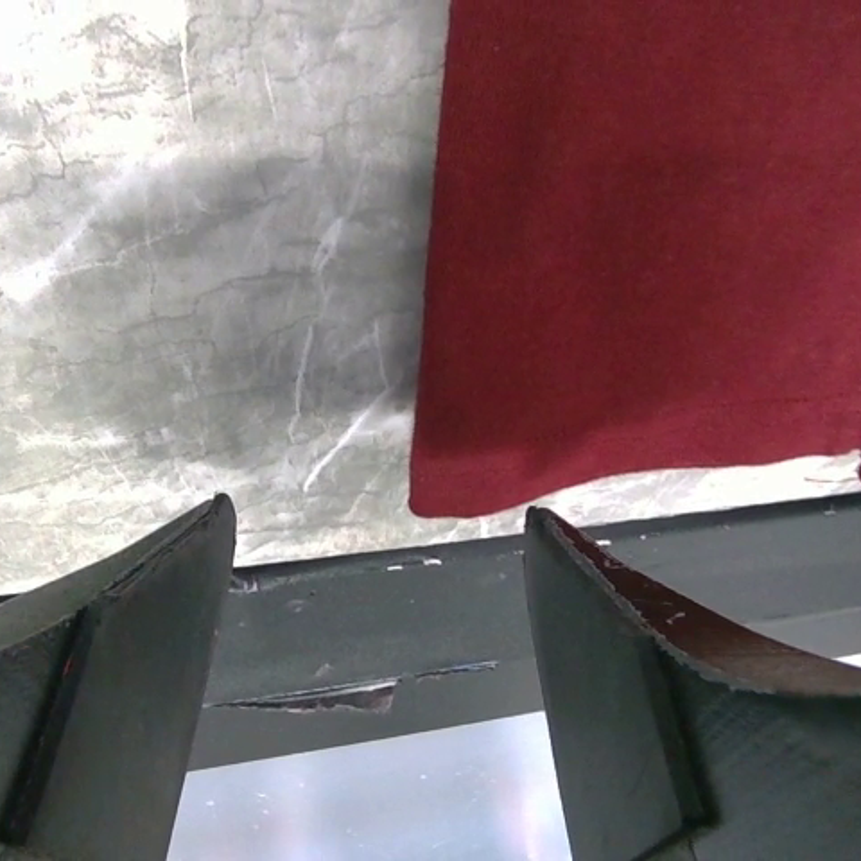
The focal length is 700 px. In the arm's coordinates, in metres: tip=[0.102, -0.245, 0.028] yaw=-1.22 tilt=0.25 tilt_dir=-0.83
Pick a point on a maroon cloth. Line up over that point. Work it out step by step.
Maroon cloth: at (704, 259)
Where the gripper would land: (358, 445)
Error right in the image ≈ 0.071 m
Error up in the image ≈ 0.043 m
Image right, in the arm's axes = (cos(yaw), sin(yaw)) = (cos(-1.22), sin(-1.22)) = (0.344, -0.939)
Image up, in the arm's axes = (-sin(yaw), cos(yaw)) = (0.939, 0.344)
Move = error right × image right + error up × image up = 0.071 × (0.344, -0.939) + 0.043 × (0.939, 0.344) = (0.065, -0.052) m
Goal = tip + move = (0.102, -0.245) + (0.065, -0.052) = (0.167, -0.297) m
Distance to move = √(0.065² + (-0.052)²) = 0.083 m
Lined up before moving (within 0.02 m)? 0.083 ≥ 0.02, so no
